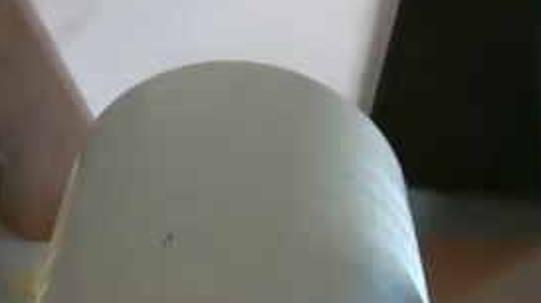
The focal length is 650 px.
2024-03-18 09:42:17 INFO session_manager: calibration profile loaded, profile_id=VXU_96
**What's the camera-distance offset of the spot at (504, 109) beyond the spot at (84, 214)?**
246.5 cm

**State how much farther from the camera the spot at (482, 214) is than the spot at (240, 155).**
115.9 cm

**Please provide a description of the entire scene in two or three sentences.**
A smooth, pale grey form with a rounded top fills much of the foreground and bears a small dark mark. Behind it are a bright white area, a black area at the upper right and a brown area on the left. The surroundings are blurred, with an orange-brown patch at the lower right.

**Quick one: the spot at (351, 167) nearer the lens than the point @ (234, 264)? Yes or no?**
No

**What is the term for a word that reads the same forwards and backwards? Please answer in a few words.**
A palindrome

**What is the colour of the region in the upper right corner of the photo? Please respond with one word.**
Black

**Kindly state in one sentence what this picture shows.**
The picture shows a close view of a smooth, grey, round-topped form in front of blurred white, black and brown areas.

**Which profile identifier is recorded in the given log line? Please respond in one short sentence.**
The recorded profile identifier is VXU_96.

